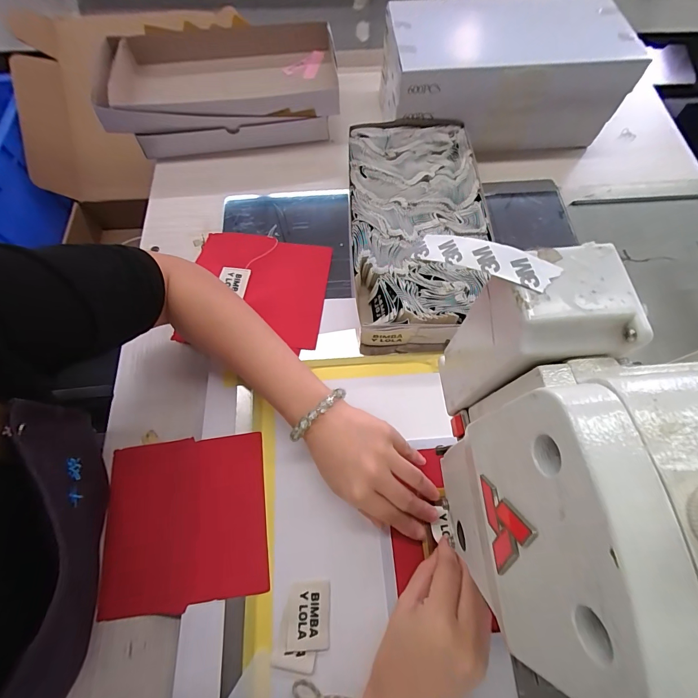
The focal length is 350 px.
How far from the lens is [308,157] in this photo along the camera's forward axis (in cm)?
53.3

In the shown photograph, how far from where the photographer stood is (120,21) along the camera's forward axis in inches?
25.49

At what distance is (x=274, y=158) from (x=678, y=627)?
0.61 metres

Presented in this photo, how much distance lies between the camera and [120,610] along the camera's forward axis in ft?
1.05

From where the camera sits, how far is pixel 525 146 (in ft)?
1.71

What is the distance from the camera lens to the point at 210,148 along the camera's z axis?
20.46 inches

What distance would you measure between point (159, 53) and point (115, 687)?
2.571ft

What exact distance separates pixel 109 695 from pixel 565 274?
470 millimetres

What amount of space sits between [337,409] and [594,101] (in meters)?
0.54

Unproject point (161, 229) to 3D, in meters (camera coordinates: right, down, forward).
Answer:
(-0.258, -0.165, 0.477)

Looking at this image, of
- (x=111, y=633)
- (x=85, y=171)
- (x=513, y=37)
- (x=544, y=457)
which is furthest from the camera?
(x=85, y=171)

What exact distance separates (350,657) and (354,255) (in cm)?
37.8

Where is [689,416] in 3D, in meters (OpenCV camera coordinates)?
(0.104, 0.021, 0.106)

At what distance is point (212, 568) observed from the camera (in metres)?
0.32

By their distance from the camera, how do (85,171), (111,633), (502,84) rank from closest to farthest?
1. (111,633)
2. (502,84)
3. (85,171)

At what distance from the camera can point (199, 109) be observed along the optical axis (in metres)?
0.46

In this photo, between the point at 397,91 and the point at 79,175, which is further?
the point at 79,175

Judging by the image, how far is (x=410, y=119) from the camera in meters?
0.48

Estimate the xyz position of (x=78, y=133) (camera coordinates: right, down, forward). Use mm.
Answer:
(-563, -448, 720)

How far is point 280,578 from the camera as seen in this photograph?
310 millimetres

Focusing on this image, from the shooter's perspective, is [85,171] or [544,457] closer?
[544,457]

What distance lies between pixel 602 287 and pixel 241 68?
654mm

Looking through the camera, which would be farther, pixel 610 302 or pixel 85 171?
pixel 85 171
